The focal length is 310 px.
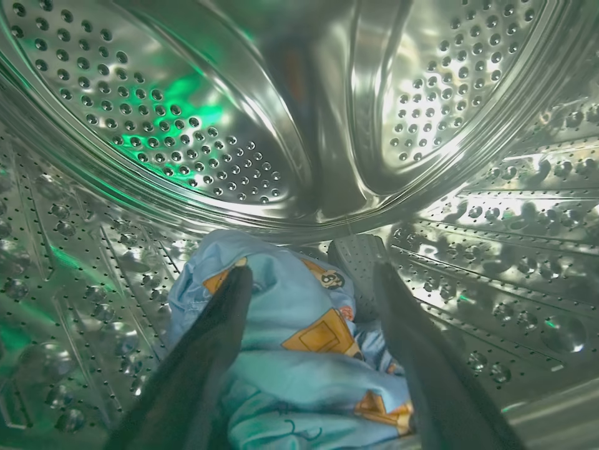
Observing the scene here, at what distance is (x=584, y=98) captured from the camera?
214 millimetres

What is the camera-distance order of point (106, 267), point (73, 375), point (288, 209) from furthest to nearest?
point (288, 209), point (106, 267), point (73, 375)

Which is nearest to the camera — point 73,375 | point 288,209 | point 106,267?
point 73,375

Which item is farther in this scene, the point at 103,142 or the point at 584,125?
the point at 103,142

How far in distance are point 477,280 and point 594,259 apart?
8.0cm

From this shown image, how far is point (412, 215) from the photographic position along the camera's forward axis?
12.98 inches

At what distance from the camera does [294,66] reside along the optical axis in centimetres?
25.7

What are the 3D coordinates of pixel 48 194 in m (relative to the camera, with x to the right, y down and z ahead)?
(-0.200, -0.025, 0.250)

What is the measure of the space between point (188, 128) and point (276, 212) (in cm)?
12.4

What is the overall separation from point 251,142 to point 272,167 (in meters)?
0.034

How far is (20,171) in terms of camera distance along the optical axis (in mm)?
239

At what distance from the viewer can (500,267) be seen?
0.237 meters

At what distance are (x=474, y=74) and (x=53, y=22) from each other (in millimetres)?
345

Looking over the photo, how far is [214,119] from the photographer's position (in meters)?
0.295

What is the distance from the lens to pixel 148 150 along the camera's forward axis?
303 millimetres

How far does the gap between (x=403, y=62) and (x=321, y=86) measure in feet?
0.251

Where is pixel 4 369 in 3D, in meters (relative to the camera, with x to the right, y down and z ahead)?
(-0.156, 0.077, 0.165)

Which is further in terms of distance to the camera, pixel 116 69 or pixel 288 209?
pixel 288 209

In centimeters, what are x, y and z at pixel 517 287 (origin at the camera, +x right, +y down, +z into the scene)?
(16.3, 4.7, 21.8)

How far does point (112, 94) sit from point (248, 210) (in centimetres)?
16.4

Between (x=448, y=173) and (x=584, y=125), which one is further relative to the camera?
(x=448, y=173)

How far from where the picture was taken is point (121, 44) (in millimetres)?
246

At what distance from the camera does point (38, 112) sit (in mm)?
259
